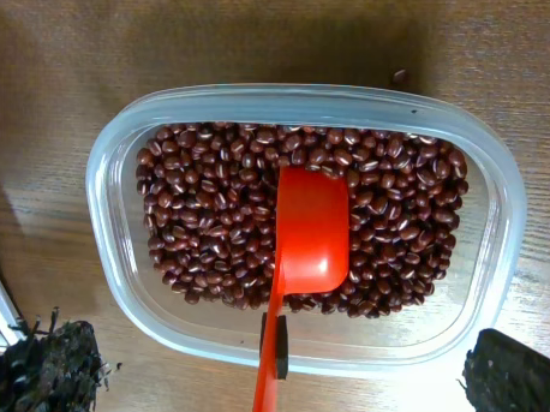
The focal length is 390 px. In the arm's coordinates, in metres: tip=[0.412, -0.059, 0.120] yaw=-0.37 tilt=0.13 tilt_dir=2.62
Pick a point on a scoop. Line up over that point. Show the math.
Scoop: at (311, 203)
Where the gripper would land: (310, 230)
Error right in the picture ≈ 0.000 m
Error up in the picture ≈ 0.009 m
Picture right, in the arm's axes = (cos(yaw), sin(yaw)) = (cos(-0.37), sin(-0.37)) = (0.932, -0.362)
Picture up, in the arm's axes = (-sin(yaw), cos(yaw)) = (0.362, 0.932)
Move = error right * picture right + error up * picture up = 0.000 * (0.932, -0.362) + 0.009 * (0.362, 0.932) = (0.003, 0.008) m
Target = tip + move = (0.412, -0.059) + (0.003, 0.008) = (0.415, -0.051) m
Length of the move = sqrt(0.003^2 + 0.008^2) = 0.009 m
Lined up to begin with (within 0.02 m)? 0.009 < 0.02, so yes
